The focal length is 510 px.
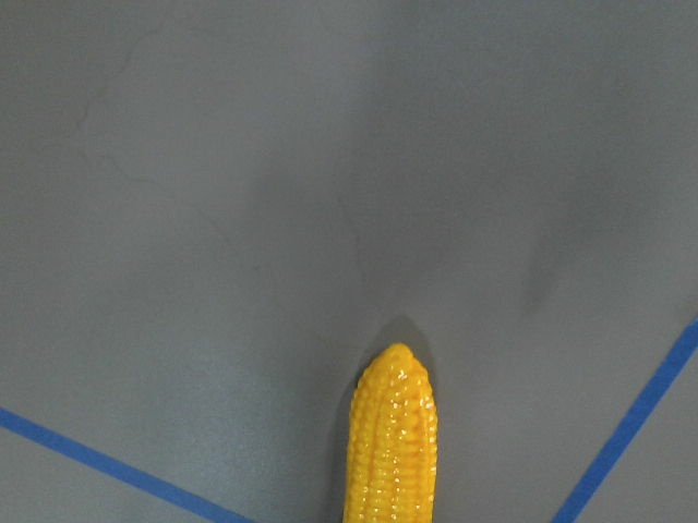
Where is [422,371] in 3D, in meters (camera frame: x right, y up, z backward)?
(0.032, -0.047, -0.214)

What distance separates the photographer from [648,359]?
228mm

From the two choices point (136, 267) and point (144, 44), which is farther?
point (136, 267)

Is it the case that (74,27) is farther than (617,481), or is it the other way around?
(617,481)

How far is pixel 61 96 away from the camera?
0.702 feet

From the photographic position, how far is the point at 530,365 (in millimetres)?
231

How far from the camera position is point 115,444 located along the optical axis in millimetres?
250

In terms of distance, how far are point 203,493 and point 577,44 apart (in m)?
0.267

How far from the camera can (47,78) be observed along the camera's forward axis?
0.213m

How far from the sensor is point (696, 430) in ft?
0.768

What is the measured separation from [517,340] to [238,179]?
0.144 meters

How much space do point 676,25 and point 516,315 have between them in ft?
0.433

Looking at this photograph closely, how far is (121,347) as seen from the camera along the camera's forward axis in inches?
9.38

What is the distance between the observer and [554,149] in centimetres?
21.0

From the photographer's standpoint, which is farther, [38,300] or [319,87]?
[38,300]

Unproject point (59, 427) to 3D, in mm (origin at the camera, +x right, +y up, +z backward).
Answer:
(-143, -83, -249)

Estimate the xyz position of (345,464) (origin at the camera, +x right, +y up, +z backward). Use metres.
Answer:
(-0.001, -0.100, -0.247)

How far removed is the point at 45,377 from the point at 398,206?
7.40 inches

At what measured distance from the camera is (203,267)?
0.228 meters

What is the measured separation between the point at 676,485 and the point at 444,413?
0.383 ft

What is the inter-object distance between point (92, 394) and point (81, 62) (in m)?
0.152
